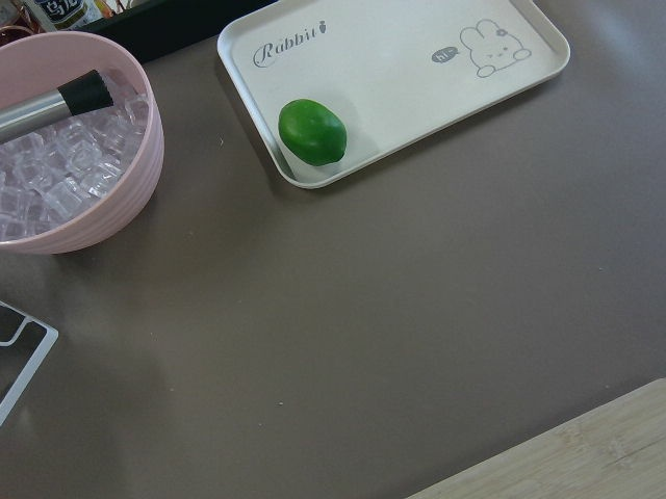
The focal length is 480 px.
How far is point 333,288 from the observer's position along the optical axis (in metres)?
0.41

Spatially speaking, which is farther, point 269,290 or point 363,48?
point 363,48

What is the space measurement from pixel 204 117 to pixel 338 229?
0.19 metres

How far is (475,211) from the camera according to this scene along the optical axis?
1.393 ft

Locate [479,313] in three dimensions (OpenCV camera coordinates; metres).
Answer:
(0.119, 0.050, 0.392)

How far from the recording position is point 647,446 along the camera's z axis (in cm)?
33.3

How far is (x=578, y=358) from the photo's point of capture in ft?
1.22

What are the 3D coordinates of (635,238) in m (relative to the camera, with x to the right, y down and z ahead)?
(0.252, -0.011, 0.402)

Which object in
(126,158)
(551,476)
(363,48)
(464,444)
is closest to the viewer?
(551,476)

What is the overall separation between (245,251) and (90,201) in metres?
0.13

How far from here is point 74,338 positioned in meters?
0.42

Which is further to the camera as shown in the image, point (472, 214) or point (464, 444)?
point (472, 214)

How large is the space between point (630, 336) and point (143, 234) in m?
0.42

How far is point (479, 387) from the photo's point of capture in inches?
14.64

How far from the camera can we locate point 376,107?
469 mm

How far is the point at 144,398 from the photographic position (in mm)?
393

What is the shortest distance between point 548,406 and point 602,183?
20.1 cm

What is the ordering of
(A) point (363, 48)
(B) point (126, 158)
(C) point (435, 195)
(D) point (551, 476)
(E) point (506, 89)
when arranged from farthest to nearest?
(A) point (363, 48) > (E) point (506, 89) > (C) point (435, 195) > (B) point (126, 158) > (D) point (551, 476)

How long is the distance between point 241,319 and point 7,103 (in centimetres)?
28.9

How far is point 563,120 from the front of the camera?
44.9 centimetres

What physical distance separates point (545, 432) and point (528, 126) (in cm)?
27.0

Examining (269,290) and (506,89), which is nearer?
(269,290)

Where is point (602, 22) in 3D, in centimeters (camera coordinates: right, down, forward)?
(27.1, -23.1, 48.4)
